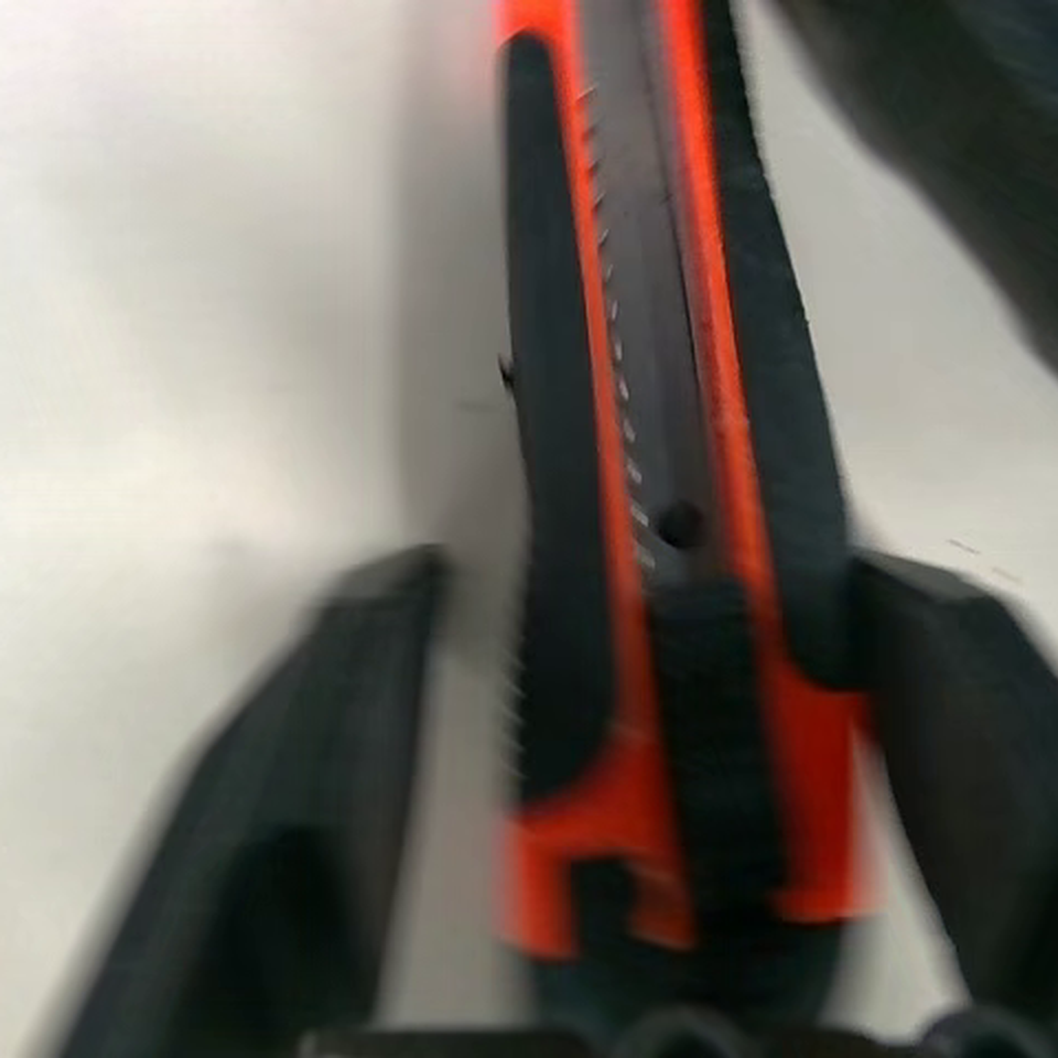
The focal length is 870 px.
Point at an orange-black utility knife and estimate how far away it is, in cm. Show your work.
Location: (682, 836)
Edge pixels: (532, 518), (843, 515)
Span in the image = √((843 − 532)² + (518 − 515)²) = 311 px
True span ≈ 3.2 cm
Distance from the camera = focal length × true span ÷ span in the image = 870 × 3.2 ÷ 311 = 9.0 cm
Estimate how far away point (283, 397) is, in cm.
10.2
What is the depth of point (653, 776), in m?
0.084
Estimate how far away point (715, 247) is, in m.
0.095
